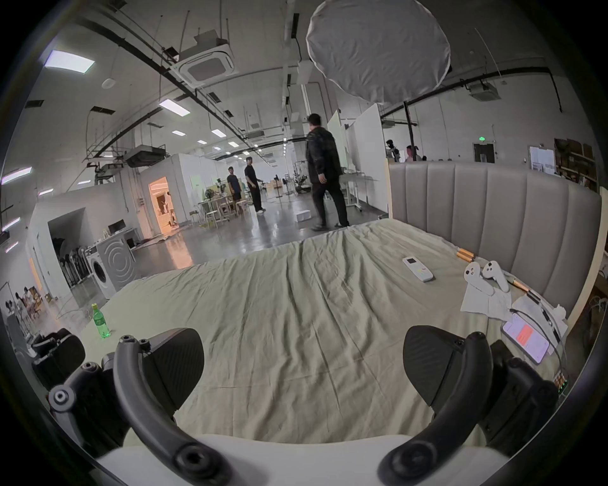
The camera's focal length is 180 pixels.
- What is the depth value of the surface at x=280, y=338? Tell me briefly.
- Somewhere near 40.2 centimeters.
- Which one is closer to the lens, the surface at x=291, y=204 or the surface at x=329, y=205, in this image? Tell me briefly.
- The surface at x=329, y=205 is in front.
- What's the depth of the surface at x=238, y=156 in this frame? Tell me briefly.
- The depth is 665.3 centimeters.
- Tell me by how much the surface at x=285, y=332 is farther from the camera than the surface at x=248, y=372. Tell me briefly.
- 10.7 centimeters behind.
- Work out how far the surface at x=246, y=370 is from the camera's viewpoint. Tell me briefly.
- It's about 31.9 centimeters away.
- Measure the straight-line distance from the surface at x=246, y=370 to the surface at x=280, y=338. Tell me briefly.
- roughly 11.8 centimeters
